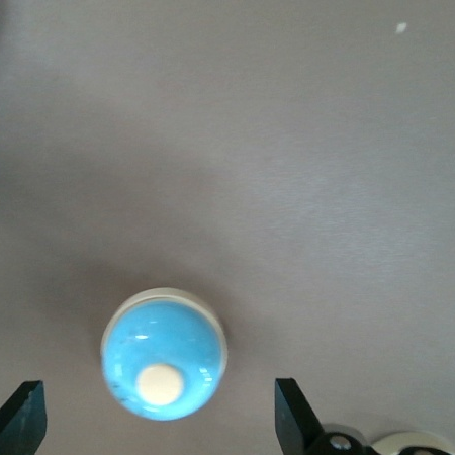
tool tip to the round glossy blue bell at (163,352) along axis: 0.4 inches.
